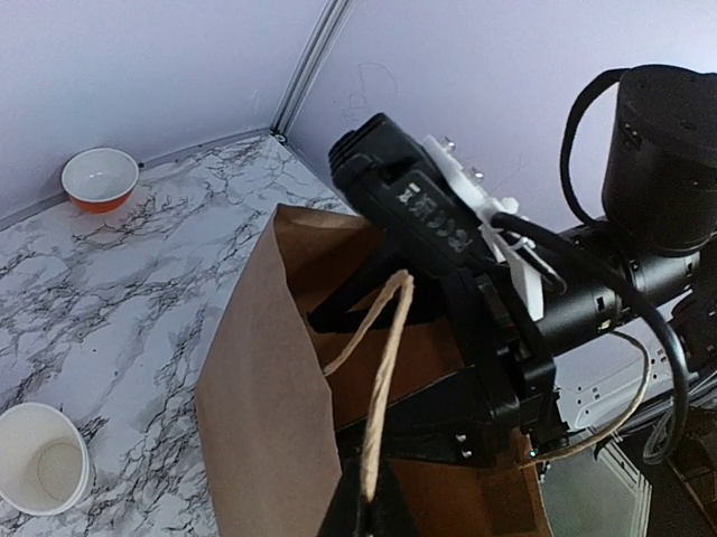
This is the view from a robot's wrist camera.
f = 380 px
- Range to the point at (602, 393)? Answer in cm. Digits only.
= 41.3
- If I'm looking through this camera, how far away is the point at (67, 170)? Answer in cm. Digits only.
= 41.2
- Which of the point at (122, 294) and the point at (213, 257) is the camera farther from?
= point at (213, 257)
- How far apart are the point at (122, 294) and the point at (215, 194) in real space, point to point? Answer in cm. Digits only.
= 24.5
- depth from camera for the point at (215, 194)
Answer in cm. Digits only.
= 59.3
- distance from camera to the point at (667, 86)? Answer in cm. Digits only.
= 9.9
